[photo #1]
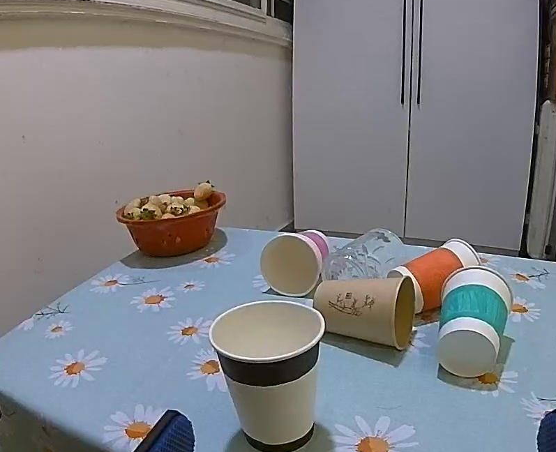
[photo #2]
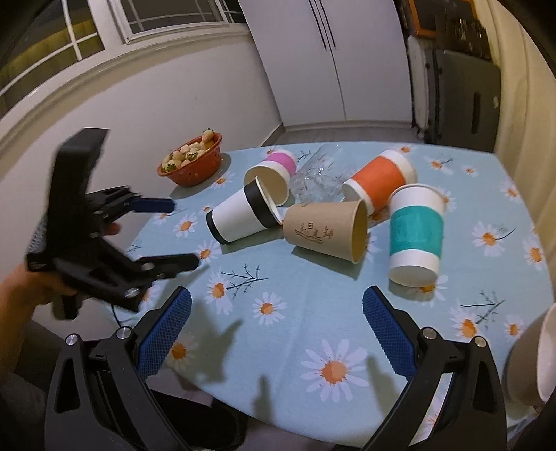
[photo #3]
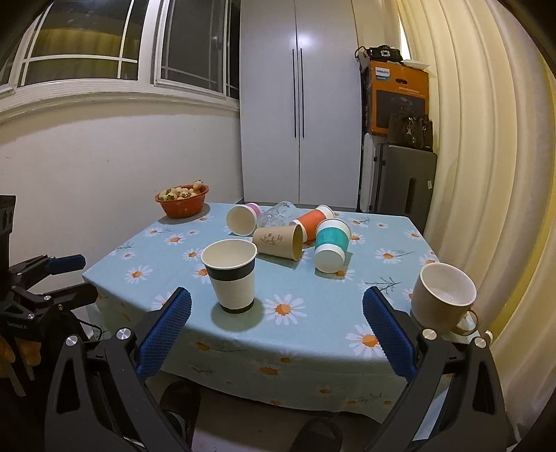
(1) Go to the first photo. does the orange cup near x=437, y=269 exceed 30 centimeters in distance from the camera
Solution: Yes.
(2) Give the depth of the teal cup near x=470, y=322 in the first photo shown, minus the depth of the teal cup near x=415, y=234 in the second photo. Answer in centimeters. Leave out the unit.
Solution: 15
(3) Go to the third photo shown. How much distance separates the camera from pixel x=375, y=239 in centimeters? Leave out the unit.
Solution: 48
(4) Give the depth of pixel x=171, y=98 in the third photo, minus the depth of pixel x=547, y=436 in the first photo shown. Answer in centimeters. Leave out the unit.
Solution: 77
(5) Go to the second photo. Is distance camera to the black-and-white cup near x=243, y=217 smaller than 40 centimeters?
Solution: Yes.
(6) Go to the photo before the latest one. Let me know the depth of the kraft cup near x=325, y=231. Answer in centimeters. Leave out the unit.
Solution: 21
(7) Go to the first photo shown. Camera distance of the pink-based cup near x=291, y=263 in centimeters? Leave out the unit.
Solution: 51
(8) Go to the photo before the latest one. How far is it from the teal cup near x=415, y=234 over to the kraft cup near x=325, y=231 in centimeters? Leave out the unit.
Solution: 9
